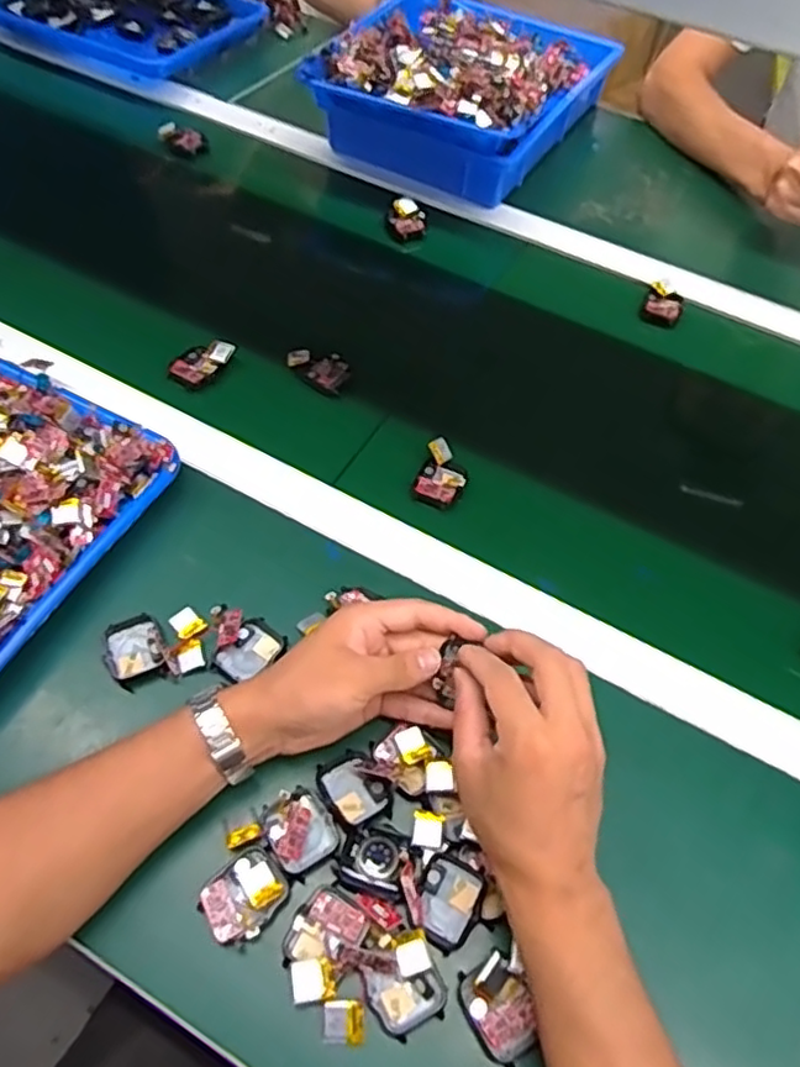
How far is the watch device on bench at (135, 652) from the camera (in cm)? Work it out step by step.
Edge pixels: (108, 627), (132, 691)
Physical span ≈ 4.7 cm
Span in the image = √((132 − 108)² + (691 − 627)²) = 68 px
Focal length ≈ 730 px
Distance = focal length × physical span / span in the image = 730 × 4.7 / 68 = 50.5 cm
